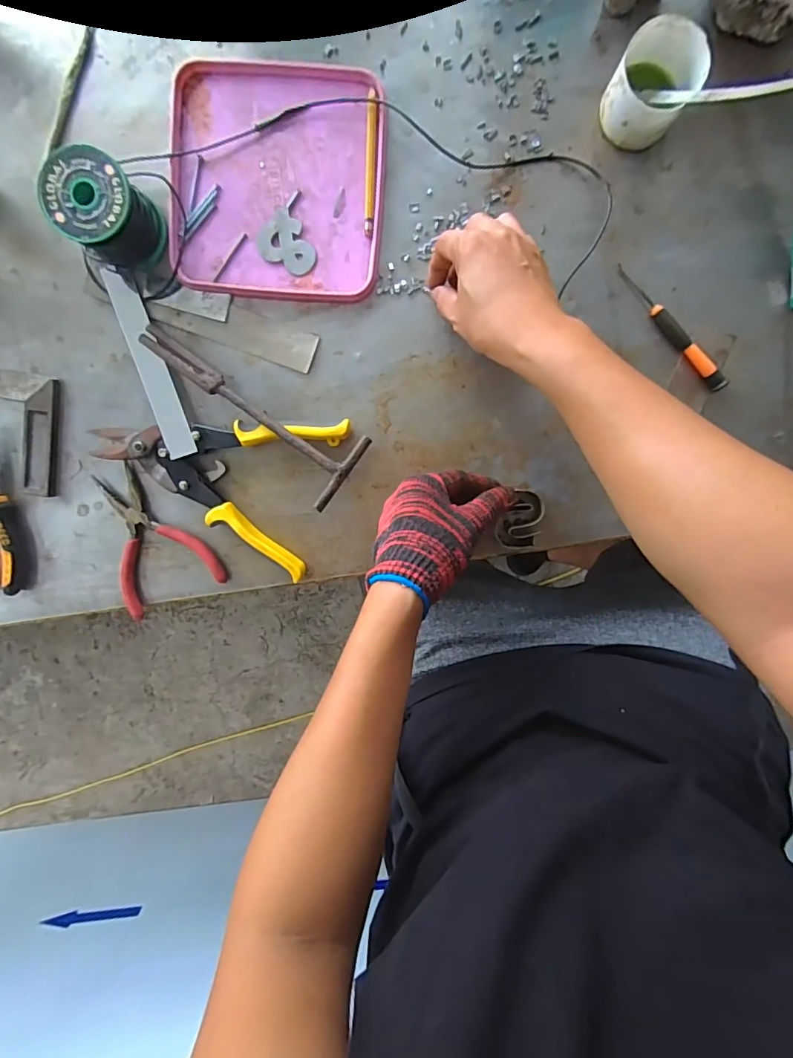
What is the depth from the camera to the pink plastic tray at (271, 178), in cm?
43.9
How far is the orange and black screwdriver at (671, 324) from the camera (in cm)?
44.7
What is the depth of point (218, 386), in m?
0.430
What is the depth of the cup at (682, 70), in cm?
40.5
